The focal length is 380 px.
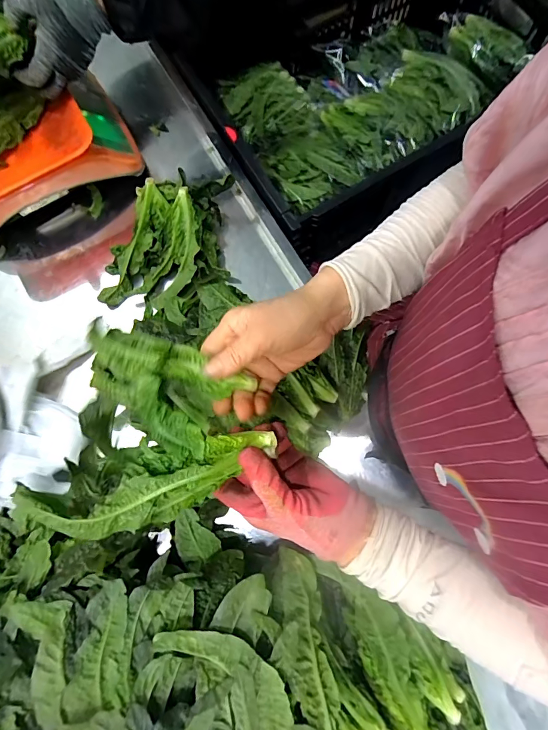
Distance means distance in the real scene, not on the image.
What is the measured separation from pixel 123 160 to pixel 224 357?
43.0cm

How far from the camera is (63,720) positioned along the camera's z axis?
327mm

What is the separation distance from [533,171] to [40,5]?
538mm

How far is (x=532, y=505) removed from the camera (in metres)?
0.214

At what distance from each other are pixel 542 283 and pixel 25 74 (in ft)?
1.922

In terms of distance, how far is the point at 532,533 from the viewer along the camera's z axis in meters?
0.217

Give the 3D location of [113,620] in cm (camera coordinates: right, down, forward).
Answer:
(-15.5, 24.8, 36.9)

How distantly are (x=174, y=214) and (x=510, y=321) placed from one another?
0.473 meters

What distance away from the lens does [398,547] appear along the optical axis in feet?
1.051

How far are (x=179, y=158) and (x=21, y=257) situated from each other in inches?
12.99

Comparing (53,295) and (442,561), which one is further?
(53,295)

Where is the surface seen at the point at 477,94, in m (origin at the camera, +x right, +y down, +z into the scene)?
(0.338, -0.451, 0.637)

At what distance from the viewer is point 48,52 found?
438 mm

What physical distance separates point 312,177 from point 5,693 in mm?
723

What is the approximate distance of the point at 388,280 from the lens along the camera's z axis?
0.350 m

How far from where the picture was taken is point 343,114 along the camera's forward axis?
0.644 meters

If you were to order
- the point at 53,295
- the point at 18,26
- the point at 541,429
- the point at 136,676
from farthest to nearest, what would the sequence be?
the point at 53,295, the point at 18,26, the point at 136,676, the point at 541,429

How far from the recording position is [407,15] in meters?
0.775

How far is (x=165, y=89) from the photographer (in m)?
0.649

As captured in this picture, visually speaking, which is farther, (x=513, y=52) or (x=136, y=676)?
(x=513, y=52)

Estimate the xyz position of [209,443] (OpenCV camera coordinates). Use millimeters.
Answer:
(-50, 61, 297)

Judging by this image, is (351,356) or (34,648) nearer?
(34,648)

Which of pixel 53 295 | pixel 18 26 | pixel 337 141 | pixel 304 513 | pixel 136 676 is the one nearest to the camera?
pixel 304 513
